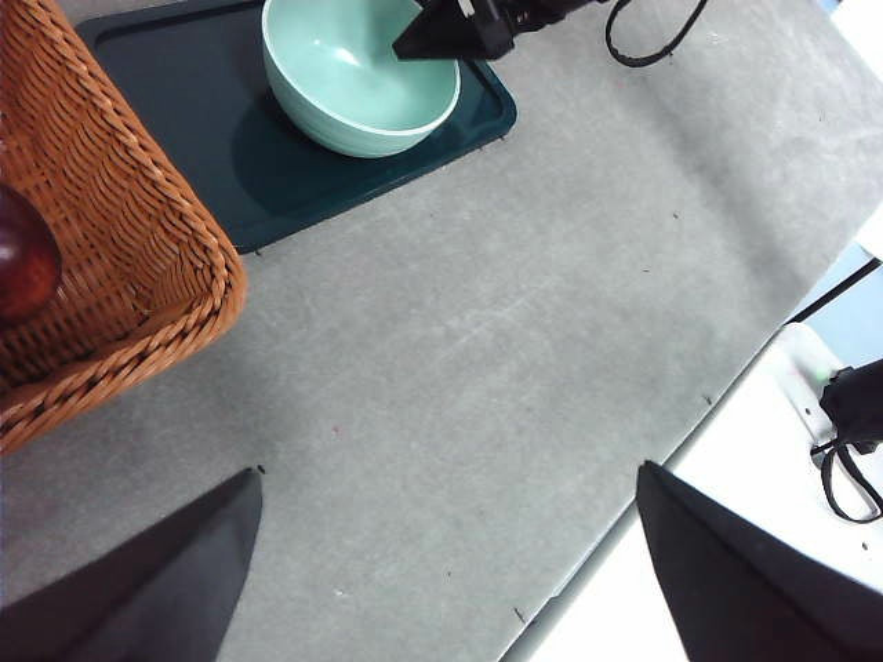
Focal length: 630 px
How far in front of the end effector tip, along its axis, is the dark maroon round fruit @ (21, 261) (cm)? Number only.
13.7
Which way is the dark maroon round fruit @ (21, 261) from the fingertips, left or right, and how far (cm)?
left by 17.0
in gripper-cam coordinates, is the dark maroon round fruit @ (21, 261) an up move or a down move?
up
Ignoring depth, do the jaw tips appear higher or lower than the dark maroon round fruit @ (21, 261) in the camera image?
lower
